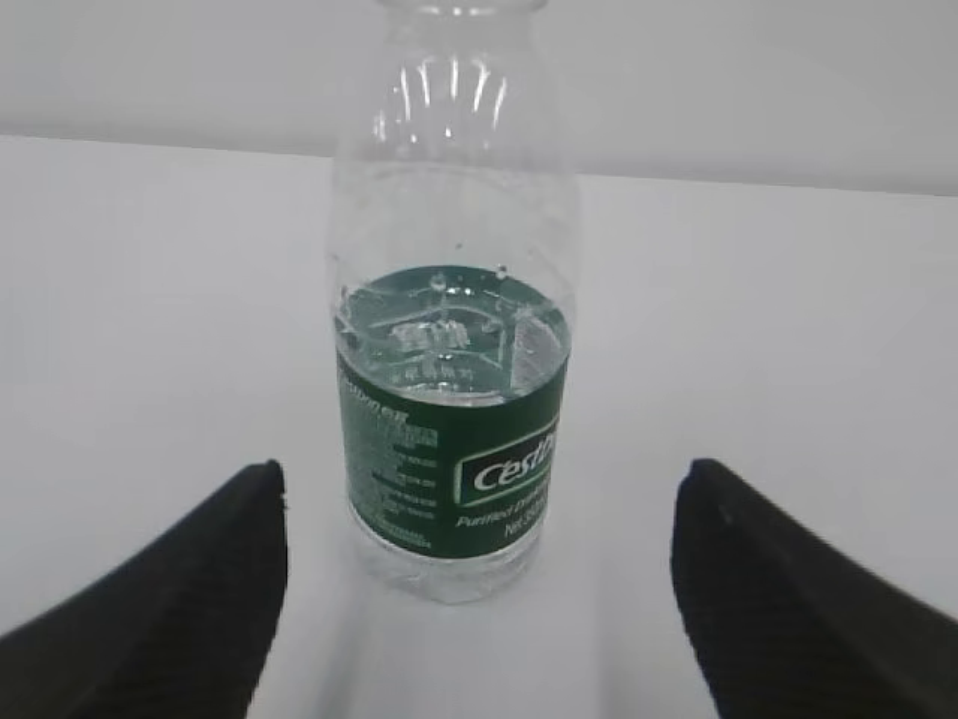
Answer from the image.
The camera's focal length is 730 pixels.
Work out how far left or right the bottle at (449, 405) is from the claw.
Answer:
That's 0.5 cm left.
How far ahead, along the approach direction, is the bottle at (449, 405) from the gripper fingers?
Answer:
That'd be 3.9 cm.
